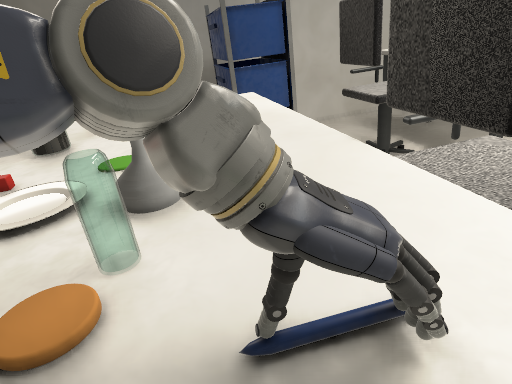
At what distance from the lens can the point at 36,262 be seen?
0.454 metres

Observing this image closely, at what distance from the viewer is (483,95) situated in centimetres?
76.6

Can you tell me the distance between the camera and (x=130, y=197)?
0.542m

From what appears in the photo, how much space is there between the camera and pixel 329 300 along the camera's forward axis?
1.075 feet

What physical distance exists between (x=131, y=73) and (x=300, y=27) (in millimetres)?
3714

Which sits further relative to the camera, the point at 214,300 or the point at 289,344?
the point at 214,300

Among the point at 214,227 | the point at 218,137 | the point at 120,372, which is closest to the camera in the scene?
the point at 218,137

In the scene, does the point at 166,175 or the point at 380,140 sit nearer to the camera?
the point at 166,175

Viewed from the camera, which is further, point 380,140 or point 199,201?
point 380,140

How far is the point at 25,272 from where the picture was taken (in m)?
0.435

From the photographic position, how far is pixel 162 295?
36.3 cm

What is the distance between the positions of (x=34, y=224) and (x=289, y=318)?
47.5 cm

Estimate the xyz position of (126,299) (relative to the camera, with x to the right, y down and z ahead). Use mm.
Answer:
(-140, 116, 364)

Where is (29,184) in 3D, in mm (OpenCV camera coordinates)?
(-505, -17, 753)

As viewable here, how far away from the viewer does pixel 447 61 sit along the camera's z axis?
0.842 meters

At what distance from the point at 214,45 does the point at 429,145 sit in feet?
6.353

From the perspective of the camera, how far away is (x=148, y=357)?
0.959 ft

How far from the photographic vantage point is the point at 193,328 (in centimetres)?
31.6

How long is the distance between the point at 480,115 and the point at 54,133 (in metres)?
0.889

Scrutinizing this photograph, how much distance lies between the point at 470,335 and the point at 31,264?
0.506m

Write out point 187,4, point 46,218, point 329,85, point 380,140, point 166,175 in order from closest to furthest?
point 166,175, point 46,218, point 380,140, point 187,4, point 329,85

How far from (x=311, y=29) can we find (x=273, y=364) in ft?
12.227

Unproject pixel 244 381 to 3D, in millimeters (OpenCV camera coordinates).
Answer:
(-9, 147, 261)
